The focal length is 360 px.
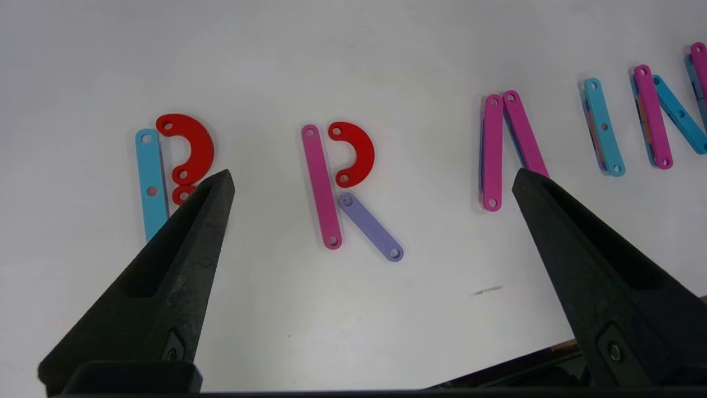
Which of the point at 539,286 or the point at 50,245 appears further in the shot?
the point at 539,286

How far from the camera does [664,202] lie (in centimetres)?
42.8

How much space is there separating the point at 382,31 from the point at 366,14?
0.086 ft

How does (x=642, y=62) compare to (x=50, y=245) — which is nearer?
(x=50, y=245)

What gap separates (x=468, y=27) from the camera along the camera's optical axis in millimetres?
422

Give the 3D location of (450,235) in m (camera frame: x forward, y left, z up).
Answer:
(0.383, -0.102, -0.038)

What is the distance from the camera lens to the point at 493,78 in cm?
41.7

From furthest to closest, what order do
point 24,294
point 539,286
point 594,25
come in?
point 594,25 → point 539,286 → point 24,294

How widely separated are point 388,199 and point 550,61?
266 mm

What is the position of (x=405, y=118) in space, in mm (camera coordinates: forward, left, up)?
(394, -57, 88)

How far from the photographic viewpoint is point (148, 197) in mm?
331

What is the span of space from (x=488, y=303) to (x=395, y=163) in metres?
0.17

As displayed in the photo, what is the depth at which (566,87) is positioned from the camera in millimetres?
431

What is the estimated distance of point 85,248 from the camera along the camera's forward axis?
32.8 centimetres

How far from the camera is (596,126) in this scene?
41.9cm

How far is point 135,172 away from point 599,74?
536 millimetres

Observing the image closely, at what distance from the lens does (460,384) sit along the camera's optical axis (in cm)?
36.5

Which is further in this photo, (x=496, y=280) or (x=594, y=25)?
(x=594, y=25)

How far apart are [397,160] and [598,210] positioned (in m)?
0.24

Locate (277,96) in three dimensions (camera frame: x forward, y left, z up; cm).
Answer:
(37.5, 8.0, 10.7)

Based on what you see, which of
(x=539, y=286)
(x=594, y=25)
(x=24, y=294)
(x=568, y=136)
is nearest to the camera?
(x=24, y=294)

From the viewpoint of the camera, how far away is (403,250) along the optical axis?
373 mm

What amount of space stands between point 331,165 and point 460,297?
19.1 centimetres
